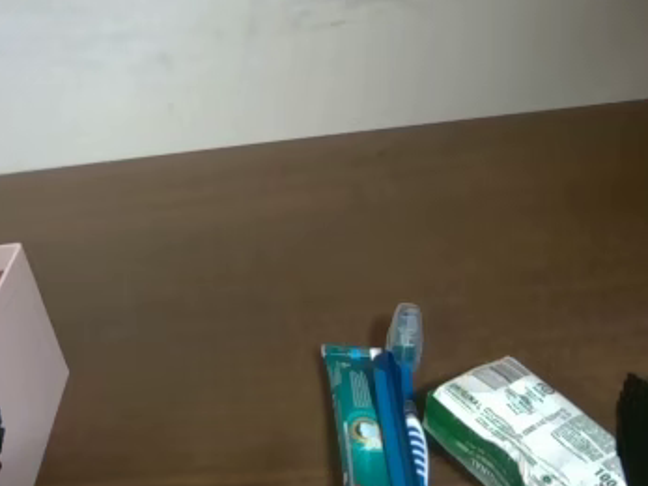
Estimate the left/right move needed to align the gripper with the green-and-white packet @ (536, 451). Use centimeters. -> 10.4 cm to the right to line up with the green-and-white packet @ (536, 451).
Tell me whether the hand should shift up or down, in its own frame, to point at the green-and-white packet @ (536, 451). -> To aim directly at the green-and-white packet @ (536, 451), the end effector must shift, in its own frame, down.
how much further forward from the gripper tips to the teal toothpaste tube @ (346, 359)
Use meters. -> The teal toothpaste tube @ (346, 359) is 0.191 m ahead.
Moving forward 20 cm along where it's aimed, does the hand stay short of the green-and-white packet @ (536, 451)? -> no
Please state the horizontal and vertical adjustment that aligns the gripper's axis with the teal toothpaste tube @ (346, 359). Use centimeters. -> Aligning the claw with the teal toothpaste tube @ (346, 359) in gripper coordinates takes 3.4 cm to the right and 14.5 cm down.
